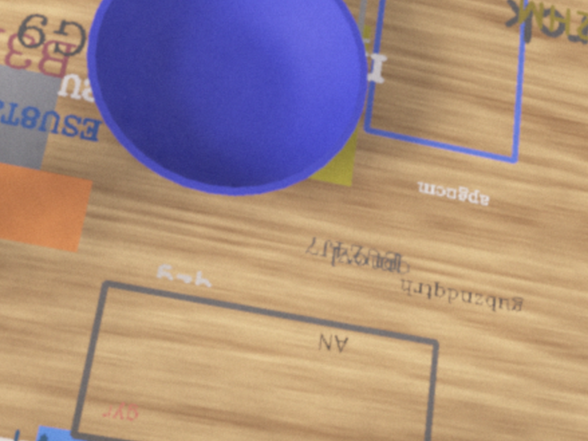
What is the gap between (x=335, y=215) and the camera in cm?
35.5

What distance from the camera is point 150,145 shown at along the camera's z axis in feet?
1.09

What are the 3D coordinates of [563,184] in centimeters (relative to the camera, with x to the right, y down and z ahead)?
(10.7, -1.4, 37.7)

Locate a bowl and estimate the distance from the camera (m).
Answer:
(227,66), 0.359 m

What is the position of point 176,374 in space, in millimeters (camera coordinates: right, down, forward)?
(-41, 53, 328)

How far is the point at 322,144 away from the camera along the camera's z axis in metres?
0.34

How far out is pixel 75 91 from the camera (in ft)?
1.14

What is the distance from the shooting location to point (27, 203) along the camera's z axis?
33.4cm

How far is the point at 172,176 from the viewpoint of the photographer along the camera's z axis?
1.049 feet

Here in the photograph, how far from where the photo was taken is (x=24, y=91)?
13.58 inches

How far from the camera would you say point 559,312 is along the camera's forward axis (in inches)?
14.23
